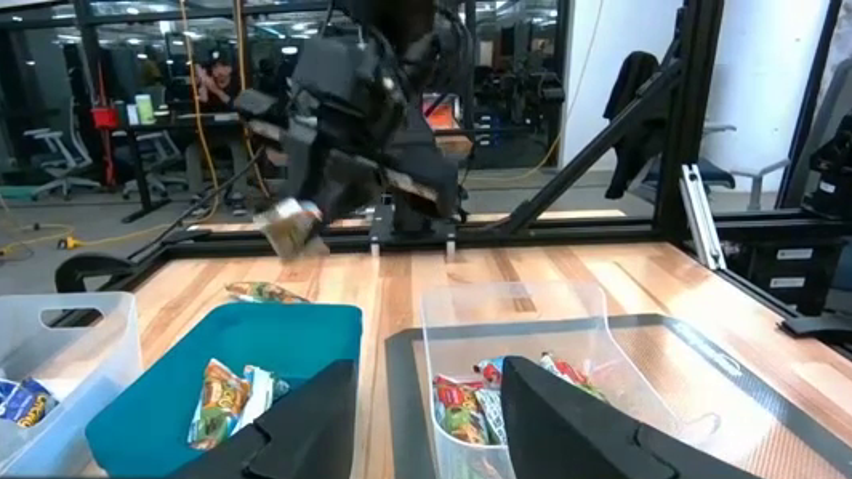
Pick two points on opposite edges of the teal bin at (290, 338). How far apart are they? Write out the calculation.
Physical span: about 20.3 cm
Edges: (92, 451), (335, 305)
Span in the image = sqrt((335 - 92)^2 + (451 - 305)^2) = 283 px
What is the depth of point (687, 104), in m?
0.673
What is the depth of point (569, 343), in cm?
47.2
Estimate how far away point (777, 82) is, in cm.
292.9
